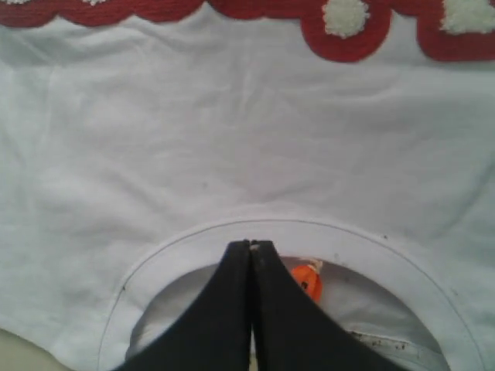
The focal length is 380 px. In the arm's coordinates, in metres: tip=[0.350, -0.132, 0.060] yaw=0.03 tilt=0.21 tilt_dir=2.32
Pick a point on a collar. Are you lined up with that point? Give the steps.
Collar: pixel (370, 254)
Going straight down, the gripper lands at: (269, 201)
Error right in the image: about 0.049 m
Error up in the image: about -0.021 m
Image right, in the arm's axes = (cos(yaw), sin(yaw)) = (cos(0.03), sin(0.03)) = (1.000, 0.030)
Image up, in the arm's axes = (-sin(yaw), cos(yaw)) = (-0.030, 1.000)
Move = error right * image right + error up * image up = 0.049 * (1.000, 0.030) + (-0.021) * (-0.030, 1.000) = (0.050, -0.020) m
Target = tip + move = (0.350, -0.132) + (0.050, -0.020) = (0.400, -0.152) m
Length of the move = sqrt(0.050^2 + (-0.020)^2) = 0.054 m
Lined up (within 0.02 m)? 0.054 >= 0.02, so no
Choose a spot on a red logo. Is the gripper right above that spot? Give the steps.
Red logo: pixel (341, 49)
Going straight down, the gripper lands at: (269, 201)
Error right in the image: about 0.032 m
Error up in the image: about 0.073 m
Image right, in the arm's axes = (cos(yaw), sin(yaw)) = (cos(0.03), sin(0.03)) = (1.000, 0.030)
Image up, in the arm's axes = (-sin(yaw), cos(yaw)) = (-0.030, 1.000)
Move = error right * image right + error up * image up = 0.032 * (1.000, 0.030) + 0.073 * (-0.030, 1.000) = (0.030, 0.074) m
Target = tip + move = (0.350, -0.132) + (0.030, 0.074) = (0.380, -0.058) m
Length of the move = sqrt(0.030^2 + 0.074^2) = 0.080 m
Lined up (within 0.02 m)? 0.080 >= 0.02, so no
